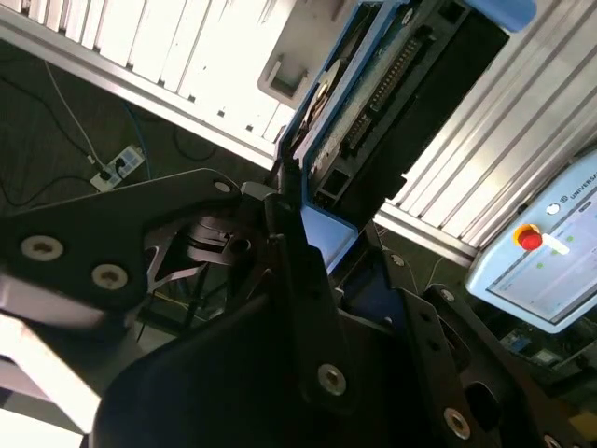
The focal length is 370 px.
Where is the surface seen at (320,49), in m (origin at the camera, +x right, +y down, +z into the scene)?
(0.027, -0.197, 0.422)

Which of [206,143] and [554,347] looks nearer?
[206,143]

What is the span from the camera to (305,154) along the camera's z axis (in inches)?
5.80

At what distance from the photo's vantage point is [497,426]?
87 millimetres

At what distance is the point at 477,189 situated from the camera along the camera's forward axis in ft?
1.731

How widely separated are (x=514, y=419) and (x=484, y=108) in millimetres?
469

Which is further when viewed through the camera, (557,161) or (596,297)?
(596,297)

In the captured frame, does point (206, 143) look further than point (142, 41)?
Yes

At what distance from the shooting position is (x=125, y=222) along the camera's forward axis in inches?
3.09

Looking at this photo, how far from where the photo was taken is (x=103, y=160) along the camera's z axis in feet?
4.513

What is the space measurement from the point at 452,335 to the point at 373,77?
80 millimetres

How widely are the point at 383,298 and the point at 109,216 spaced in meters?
0.075

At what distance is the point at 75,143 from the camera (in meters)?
1.341

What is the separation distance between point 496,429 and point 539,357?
218.3 cm

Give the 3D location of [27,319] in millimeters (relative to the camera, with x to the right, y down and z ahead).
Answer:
(-45, 16, 62)

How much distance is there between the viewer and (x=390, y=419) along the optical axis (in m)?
0.070

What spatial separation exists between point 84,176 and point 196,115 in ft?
3.800

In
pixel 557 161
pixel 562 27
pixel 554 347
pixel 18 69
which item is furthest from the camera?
pixel 554 347

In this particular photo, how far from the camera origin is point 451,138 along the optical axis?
1.608 feet

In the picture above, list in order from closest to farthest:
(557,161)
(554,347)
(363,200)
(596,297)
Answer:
1. (363,200)
2. (557,161)
3. (596,297)
4. (554,347)

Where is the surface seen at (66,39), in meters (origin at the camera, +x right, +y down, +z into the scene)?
(-0.267, -0.212, 0.425)

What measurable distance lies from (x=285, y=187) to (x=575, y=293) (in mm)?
652

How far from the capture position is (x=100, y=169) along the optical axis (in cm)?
138.9
